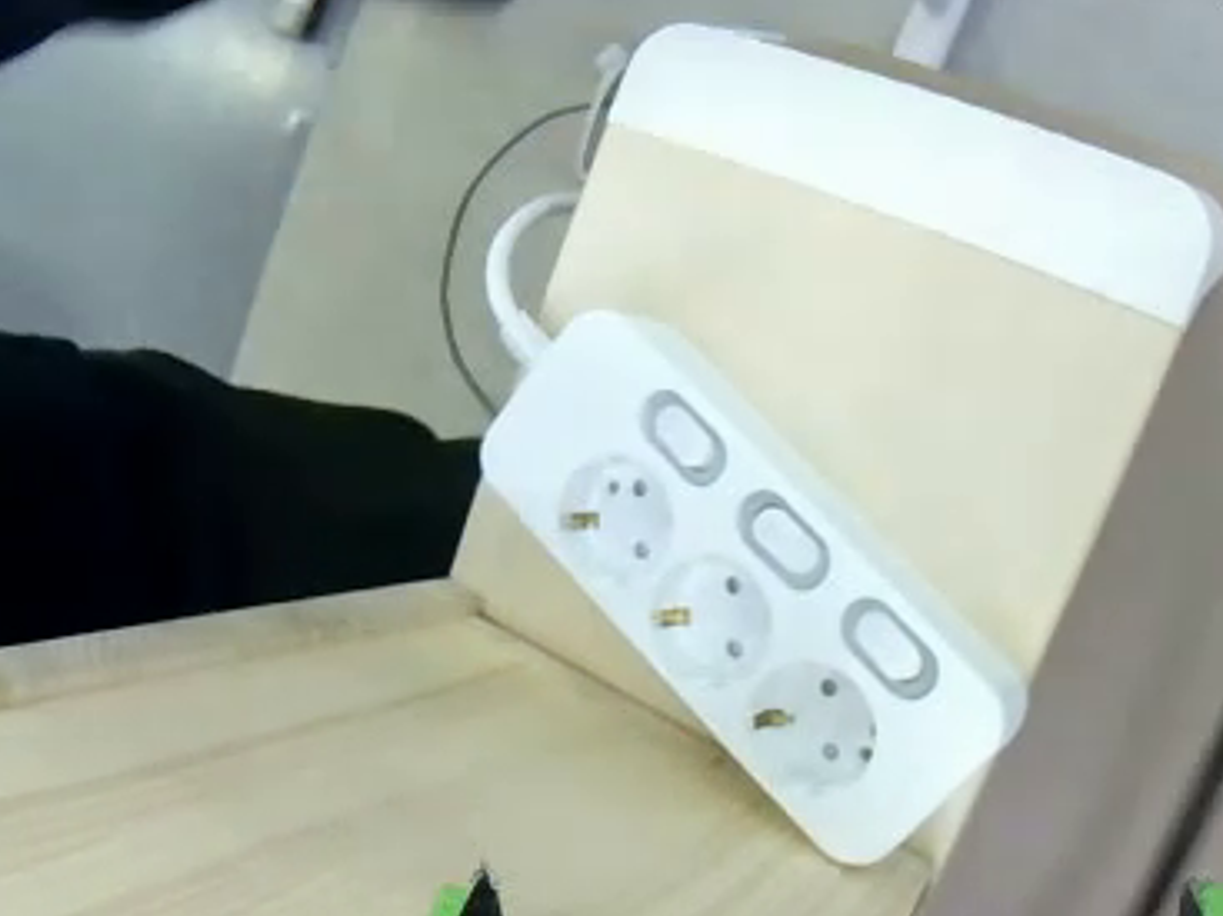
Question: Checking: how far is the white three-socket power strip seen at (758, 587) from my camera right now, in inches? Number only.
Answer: 13.7

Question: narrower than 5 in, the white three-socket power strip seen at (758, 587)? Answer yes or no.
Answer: yes

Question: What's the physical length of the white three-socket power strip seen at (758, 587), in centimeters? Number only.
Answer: 18.1

